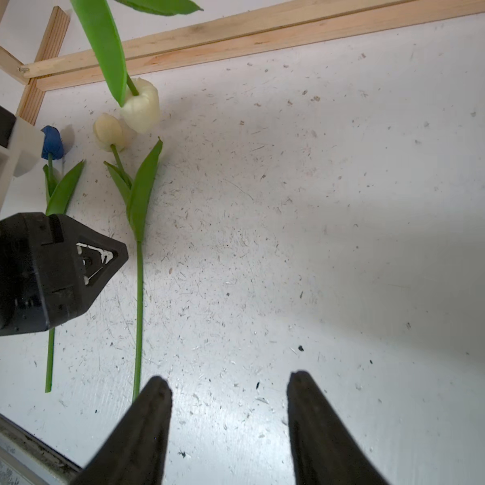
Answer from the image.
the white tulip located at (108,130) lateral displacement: left: 6 inches
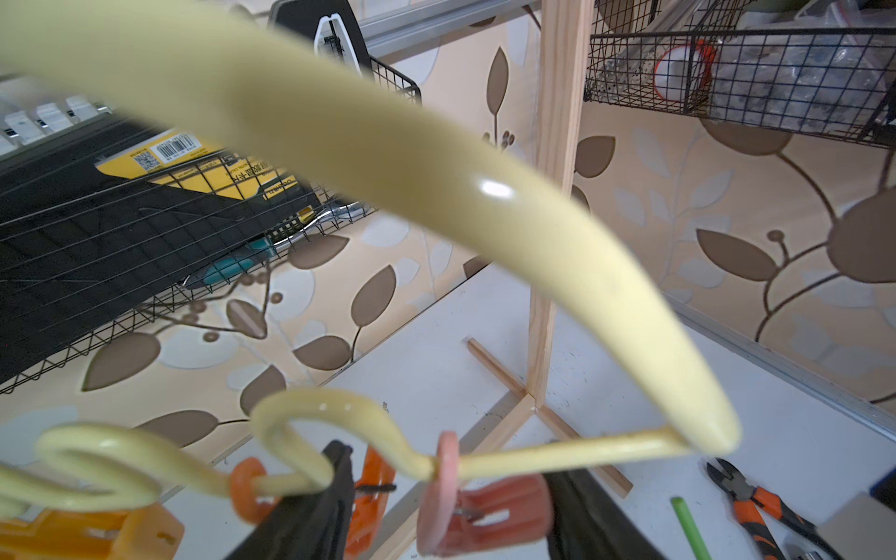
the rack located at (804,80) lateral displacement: right: 10 inches
